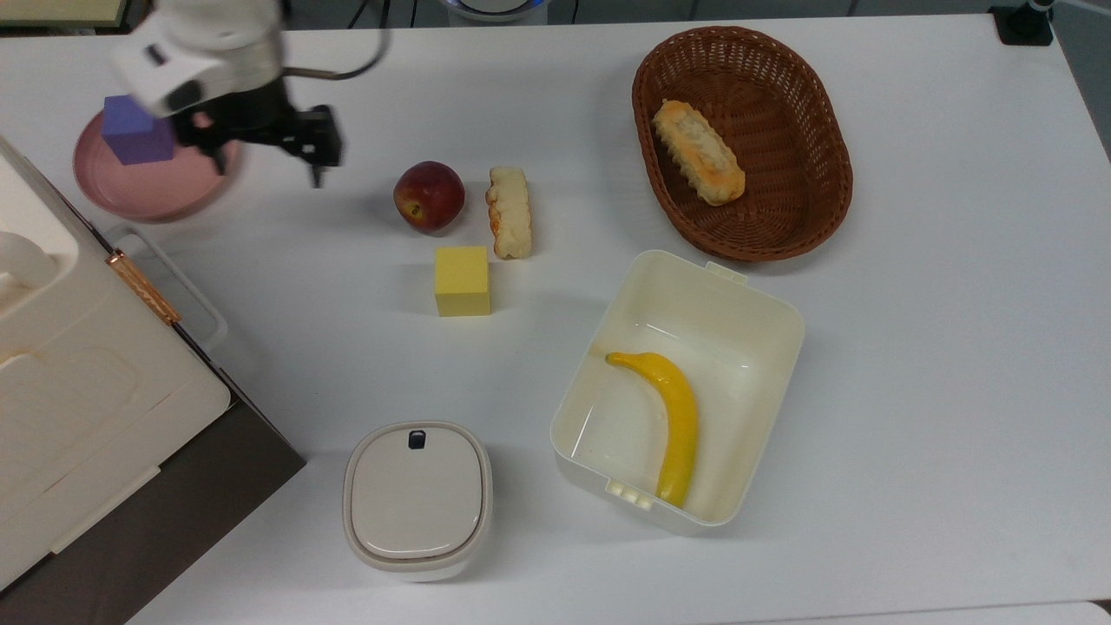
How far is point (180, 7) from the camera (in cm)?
53.9
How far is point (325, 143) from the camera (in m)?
0.713
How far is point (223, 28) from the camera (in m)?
0.557
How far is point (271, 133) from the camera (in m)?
0.696
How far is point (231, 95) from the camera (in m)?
0.623
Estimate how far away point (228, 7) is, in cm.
54.4
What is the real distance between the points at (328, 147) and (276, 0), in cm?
15.3
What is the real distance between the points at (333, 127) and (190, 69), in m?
0.158
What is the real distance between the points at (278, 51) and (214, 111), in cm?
8.5
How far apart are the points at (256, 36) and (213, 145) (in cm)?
18.2
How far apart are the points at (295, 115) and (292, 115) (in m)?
0.005
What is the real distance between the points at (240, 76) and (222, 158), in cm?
18.2
